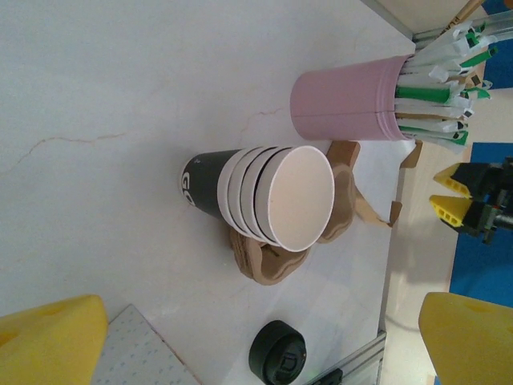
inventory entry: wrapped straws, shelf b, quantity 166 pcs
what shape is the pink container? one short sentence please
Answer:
it's shaped like a cylinder.
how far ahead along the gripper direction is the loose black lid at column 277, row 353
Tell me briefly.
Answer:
About 24.0 cm, forward only.
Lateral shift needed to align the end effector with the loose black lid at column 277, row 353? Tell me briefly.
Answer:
2.7 cm to the right.
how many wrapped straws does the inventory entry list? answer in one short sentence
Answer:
the entry lists 166 pcs of wrapped straws.
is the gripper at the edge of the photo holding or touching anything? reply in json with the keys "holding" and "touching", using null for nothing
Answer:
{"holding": null, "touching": null}
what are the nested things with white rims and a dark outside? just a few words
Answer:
a stack of paper cups
